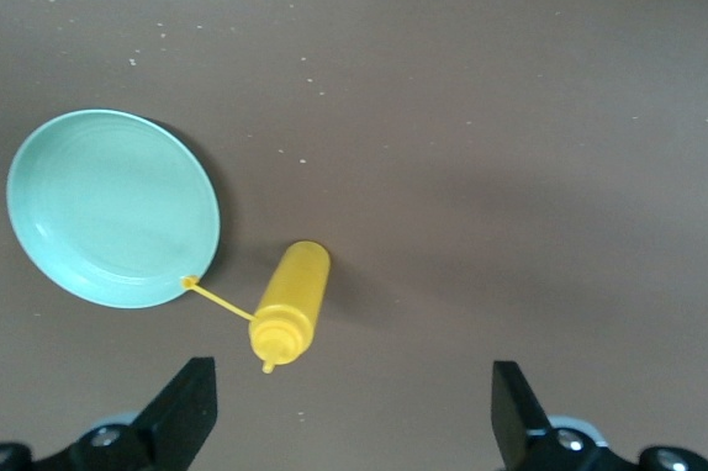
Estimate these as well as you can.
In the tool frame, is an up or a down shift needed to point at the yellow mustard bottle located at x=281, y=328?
Move down.
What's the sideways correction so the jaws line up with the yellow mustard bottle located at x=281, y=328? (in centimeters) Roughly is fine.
That's 7cm left.
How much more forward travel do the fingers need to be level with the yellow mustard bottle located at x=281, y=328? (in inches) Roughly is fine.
7in forward.
